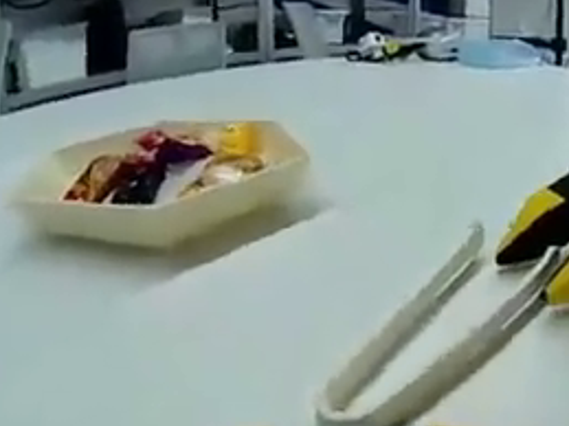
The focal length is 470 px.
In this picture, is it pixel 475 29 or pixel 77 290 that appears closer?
pixel 77 290

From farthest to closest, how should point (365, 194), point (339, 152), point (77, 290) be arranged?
1. point (339, 152)
2. point (365, 194)
3. point (77, 290)

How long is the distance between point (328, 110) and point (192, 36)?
5.268 feet

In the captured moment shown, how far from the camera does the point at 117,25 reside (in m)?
2.356

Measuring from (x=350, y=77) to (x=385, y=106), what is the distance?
333 millimetres

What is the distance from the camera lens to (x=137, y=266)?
23.9cm

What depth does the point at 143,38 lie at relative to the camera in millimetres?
1927

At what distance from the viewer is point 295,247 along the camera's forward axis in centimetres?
25.2

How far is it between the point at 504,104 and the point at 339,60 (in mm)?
833

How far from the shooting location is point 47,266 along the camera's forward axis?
0.244 m

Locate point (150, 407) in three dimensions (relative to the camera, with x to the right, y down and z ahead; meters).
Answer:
(-0.048, 0.066, 0.147)

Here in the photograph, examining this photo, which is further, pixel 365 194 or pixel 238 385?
pixel 365 194

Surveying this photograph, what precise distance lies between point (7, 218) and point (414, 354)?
0.315 m

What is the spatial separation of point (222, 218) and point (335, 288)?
0.085 meters

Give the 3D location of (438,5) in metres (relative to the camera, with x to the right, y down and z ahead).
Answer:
(1.407, -1.997, 3.925)

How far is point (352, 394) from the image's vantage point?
5.74 inches

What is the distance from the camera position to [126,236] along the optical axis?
24.2 cm

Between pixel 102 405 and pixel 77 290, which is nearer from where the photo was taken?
pixel 102 405

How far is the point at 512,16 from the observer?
14.198ft

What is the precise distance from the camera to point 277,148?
0.357 meters

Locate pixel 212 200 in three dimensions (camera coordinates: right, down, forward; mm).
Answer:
(-39, -7, 248)

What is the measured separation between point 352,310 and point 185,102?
630mm

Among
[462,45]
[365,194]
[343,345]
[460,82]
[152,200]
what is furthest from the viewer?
[462,45]
